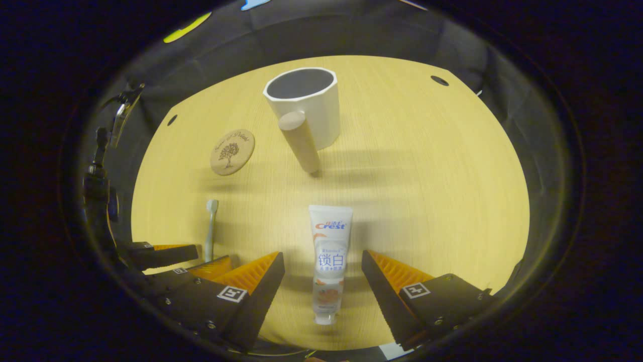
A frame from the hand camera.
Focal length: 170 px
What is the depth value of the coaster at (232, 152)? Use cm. Approximately 22.4 cm.
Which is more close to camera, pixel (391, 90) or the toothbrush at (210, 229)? The toothbrush at (210, 229).
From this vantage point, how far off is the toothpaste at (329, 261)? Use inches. Approximately 5.3 in.
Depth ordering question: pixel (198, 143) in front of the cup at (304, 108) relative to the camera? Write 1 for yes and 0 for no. 0
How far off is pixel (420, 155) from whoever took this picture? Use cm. Approximately 19.0 cm.
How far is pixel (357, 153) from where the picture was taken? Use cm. Approximately 20.1 cm.
